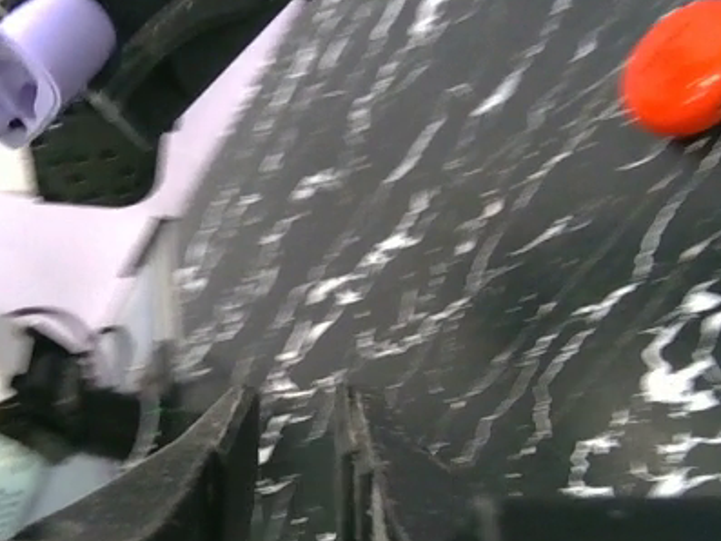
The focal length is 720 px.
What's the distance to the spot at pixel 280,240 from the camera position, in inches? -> 21.2 inches.
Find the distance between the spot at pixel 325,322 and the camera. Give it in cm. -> 43.8 centimeters.
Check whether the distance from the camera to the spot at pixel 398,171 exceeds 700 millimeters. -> No.
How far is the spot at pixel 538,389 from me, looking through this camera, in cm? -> 28.2 centimeters.
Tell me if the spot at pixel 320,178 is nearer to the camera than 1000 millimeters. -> Yes.
